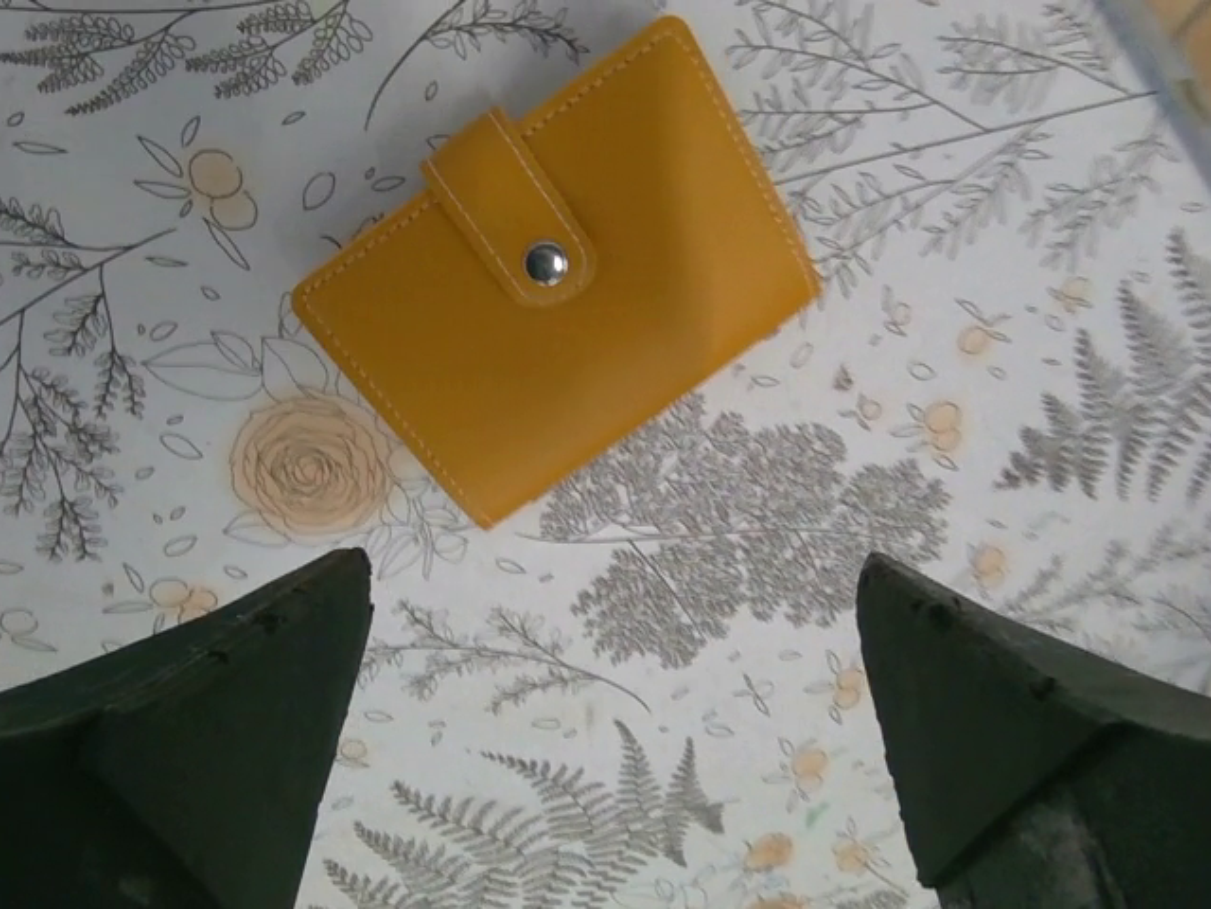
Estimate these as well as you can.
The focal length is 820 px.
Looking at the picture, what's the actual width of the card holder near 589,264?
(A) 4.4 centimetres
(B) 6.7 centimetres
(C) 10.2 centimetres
C
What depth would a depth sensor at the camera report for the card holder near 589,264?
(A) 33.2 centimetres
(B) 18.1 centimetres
B
